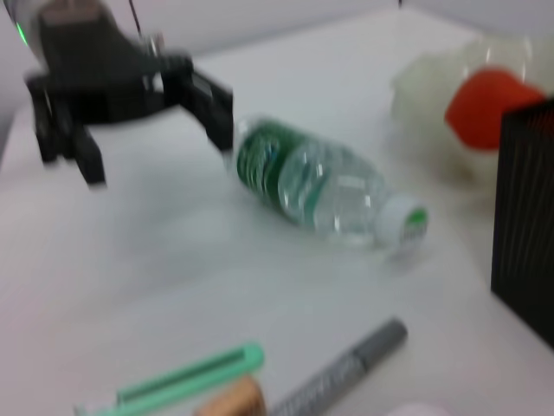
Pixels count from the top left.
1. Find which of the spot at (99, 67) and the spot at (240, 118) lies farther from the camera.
The spot at (240, 118)
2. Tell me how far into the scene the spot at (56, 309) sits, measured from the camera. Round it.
36cm
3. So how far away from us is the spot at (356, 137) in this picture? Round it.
50cm
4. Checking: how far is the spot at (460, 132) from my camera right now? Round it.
38cm
